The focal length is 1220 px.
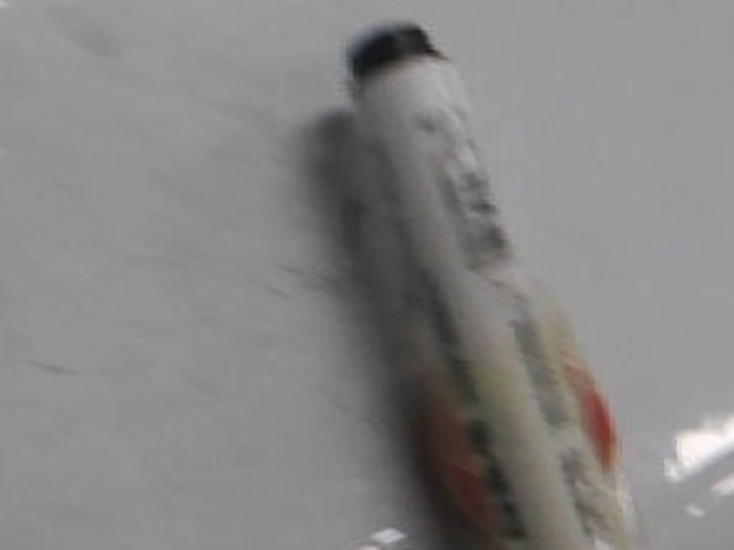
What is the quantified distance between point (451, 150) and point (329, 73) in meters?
0.03

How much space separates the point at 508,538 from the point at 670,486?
48 mm

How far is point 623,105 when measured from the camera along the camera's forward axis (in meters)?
0.22

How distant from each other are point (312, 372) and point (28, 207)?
4.6 cm

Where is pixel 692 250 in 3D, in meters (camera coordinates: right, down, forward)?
(0.058, -0.005, 0.216)

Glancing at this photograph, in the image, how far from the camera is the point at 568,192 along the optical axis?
209 millimetres

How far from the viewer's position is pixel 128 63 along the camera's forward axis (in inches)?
7.36

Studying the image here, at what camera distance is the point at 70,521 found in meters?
0.17

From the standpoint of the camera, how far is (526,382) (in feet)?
0.56

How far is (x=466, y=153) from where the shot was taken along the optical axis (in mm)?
179

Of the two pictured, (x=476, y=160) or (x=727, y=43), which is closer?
(x=476, y=160)

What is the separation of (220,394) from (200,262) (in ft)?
0.07

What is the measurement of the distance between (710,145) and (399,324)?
0.07 m

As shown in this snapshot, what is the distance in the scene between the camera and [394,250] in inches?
7.71

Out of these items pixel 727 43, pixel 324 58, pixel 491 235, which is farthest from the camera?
pixel 727 43

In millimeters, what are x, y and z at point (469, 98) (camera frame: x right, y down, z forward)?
(17, -30, 206)

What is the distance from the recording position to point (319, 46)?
0.20 m

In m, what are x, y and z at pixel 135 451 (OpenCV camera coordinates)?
(-0.032, 0.025, 0.176)

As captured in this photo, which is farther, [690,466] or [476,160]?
[690,466]

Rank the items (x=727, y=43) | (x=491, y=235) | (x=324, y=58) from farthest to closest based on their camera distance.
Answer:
(x=727, y=43), (x=324, y=58), (x=491, y=235)

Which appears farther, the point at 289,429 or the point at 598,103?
the point at 598,103

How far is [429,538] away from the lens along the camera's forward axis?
0.19 meters
